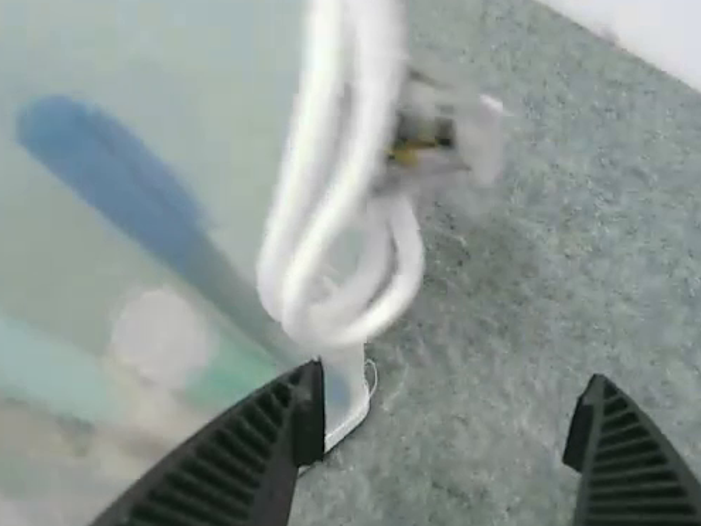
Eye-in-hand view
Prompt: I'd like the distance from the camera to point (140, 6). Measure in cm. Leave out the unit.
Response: 30.4

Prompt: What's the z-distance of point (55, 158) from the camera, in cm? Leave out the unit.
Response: 24.9

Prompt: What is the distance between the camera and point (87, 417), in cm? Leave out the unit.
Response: 20.6

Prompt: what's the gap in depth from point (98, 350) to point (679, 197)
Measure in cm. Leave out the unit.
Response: 9.6

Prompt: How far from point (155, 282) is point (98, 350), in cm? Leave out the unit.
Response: 3.0

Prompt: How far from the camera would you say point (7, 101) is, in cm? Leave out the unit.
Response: 25.9

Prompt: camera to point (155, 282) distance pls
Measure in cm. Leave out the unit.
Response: 23.1

